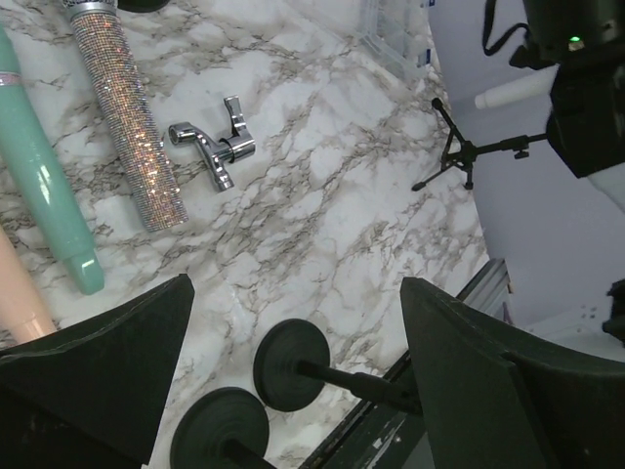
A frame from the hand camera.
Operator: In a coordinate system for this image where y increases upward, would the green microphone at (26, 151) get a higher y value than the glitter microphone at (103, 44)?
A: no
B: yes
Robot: A
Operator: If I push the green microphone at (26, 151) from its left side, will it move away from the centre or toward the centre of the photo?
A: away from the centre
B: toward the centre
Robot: B
